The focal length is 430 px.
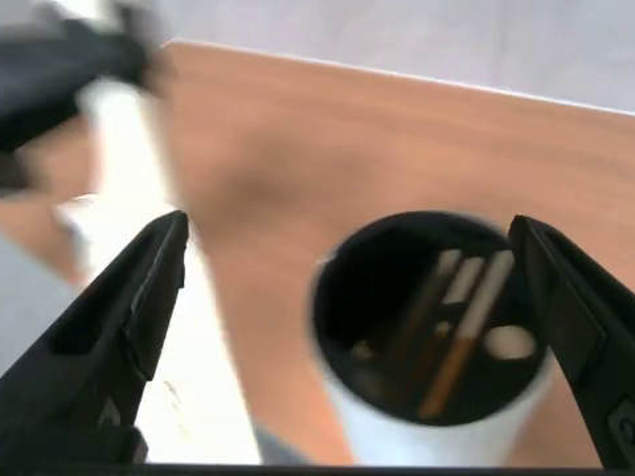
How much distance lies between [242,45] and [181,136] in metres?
0.268

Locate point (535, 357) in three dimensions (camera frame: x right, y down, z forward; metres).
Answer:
(0.115, 0.064, 0.228)

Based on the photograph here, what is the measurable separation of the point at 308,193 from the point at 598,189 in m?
0.388

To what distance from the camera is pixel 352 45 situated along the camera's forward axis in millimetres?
777

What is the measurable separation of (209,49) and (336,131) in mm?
468

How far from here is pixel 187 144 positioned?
818mm

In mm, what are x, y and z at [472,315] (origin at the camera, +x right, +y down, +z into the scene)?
(91, 45, 253)

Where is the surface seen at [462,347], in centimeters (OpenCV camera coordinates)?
(8.2, 6.2, 24.4)

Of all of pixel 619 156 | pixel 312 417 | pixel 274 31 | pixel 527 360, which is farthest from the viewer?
pixel 274 31

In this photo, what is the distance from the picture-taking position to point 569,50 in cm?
57.6

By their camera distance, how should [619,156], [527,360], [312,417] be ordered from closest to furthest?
[527,360] < [312,417] < [619,156]

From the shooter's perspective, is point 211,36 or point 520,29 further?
point 211,36

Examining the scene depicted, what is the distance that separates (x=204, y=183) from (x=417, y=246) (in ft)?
1.695

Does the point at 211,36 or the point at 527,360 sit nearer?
the point at 527,360

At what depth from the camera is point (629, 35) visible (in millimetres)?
526

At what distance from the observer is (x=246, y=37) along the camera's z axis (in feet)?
3.006

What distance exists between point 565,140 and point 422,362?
50.5cm

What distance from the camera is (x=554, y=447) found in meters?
0.373

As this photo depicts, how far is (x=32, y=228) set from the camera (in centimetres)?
74.2

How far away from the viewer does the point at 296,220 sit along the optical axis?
2.038 feet

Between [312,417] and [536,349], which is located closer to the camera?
[536,349]

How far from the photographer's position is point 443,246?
0.283 metres

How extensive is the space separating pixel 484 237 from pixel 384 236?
0.063 metres
